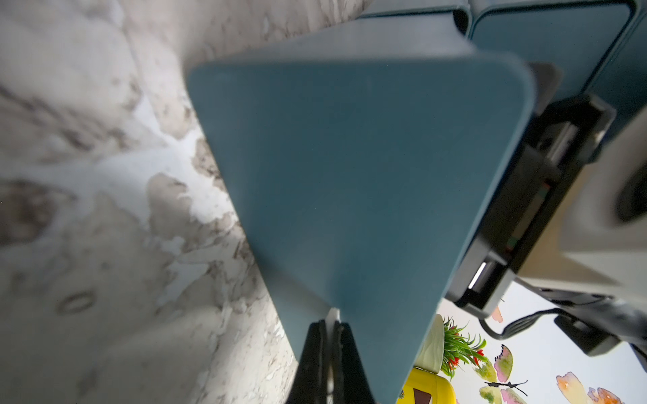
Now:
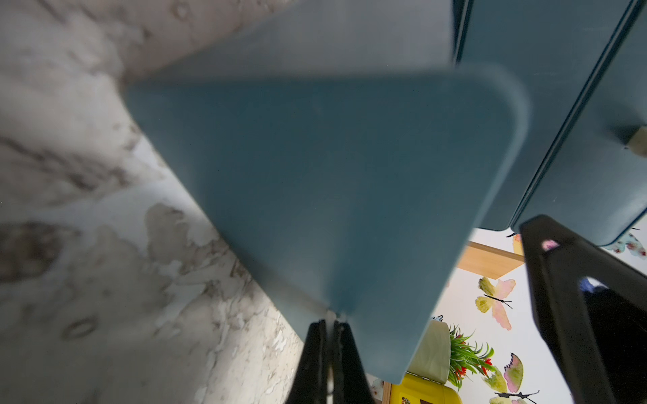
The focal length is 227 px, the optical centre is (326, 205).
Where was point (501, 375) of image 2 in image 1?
[491, 365]
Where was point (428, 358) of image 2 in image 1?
[422, 348]
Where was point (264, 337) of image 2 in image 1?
[265, 323]
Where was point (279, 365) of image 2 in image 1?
[279, 351]
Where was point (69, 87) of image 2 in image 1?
[62, 29]
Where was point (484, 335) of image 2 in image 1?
[476, 327]
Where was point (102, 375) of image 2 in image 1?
[101, 354]
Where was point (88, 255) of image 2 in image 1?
[85, 223]
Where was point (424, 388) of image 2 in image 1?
[417, 377]
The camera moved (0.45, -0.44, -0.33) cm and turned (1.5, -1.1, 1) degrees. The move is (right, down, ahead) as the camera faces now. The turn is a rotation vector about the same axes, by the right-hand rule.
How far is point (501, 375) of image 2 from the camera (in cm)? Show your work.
Match in image 1: (491, 365)
Lens distortion: small, but non-square pixels can throw off triangulation
Depth by eye ≈ 52.8 cm
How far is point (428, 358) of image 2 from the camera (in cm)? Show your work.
Match in image 1: (422, 348)
Lens distortion: small, but non-square pixels can throw off triangulation
Depth by eye ≈ 40.9 cm
